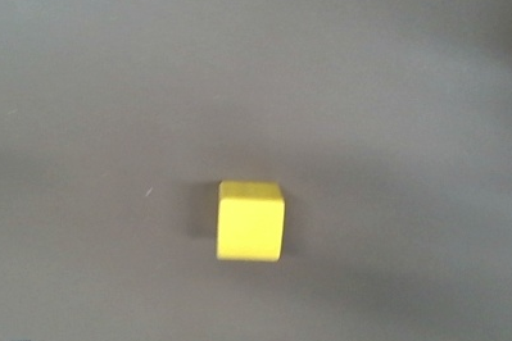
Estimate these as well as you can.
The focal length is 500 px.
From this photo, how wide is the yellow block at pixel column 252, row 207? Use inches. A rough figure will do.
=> From the image, the width of the yellow block at pixel column 252, row 207 is estimated at 2 inches.
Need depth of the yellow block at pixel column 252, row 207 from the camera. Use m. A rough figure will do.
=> The distance between the lens and the yellow block at pixel column 252, row 207 is 0.38 meters.
